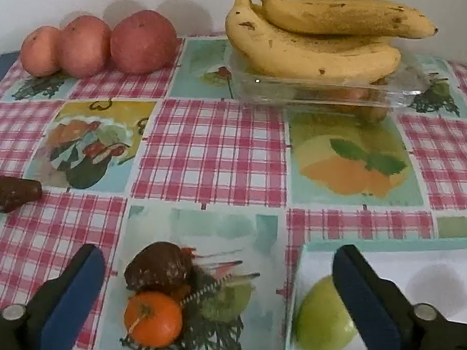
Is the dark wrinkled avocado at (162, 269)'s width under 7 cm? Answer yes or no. yes
